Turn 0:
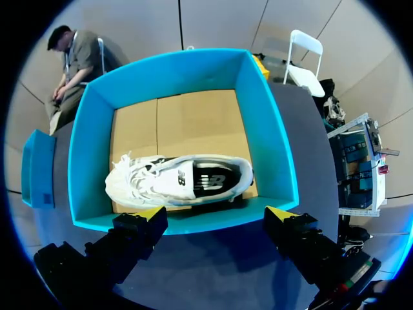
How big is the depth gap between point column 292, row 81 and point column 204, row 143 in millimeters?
1038 millimeters
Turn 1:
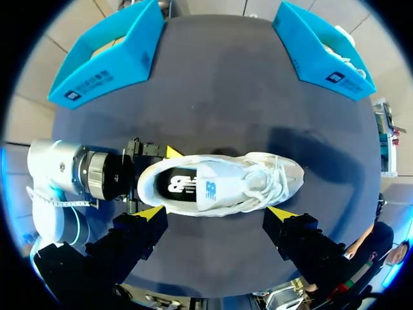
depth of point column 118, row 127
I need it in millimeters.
264 millimeters
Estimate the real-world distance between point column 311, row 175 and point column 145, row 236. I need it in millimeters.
353 millimeters
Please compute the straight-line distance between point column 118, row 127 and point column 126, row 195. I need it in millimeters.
179 millimeters
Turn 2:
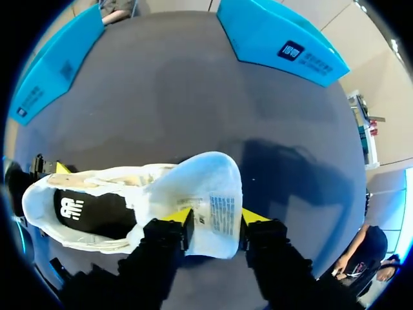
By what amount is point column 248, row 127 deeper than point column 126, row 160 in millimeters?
49 millimeters
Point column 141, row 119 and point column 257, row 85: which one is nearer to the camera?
point column 141, row 119
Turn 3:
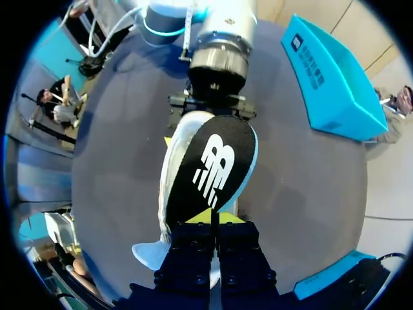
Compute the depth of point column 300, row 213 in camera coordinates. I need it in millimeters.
230 millimeters
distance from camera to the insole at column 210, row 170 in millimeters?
108 millimeters
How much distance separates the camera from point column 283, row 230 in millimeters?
224 millimeters
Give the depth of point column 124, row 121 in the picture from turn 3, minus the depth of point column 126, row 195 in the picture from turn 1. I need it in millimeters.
58 millimeters
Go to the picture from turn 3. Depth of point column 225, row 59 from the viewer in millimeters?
108 millimeters
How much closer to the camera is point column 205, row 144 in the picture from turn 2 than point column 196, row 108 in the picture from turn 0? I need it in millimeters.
126 millimeters
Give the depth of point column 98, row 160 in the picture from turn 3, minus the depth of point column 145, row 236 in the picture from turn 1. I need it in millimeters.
165 millimeters
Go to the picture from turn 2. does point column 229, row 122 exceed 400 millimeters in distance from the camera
no
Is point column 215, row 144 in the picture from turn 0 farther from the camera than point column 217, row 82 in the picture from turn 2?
yes
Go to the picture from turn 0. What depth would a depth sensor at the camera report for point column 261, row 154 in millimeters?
250 millimeters
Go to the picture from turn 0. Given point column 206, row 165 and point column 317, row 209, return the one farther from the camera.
point column 317, row 209
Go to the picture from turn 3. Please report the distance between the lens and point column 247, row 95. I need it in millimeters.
266 millimeters
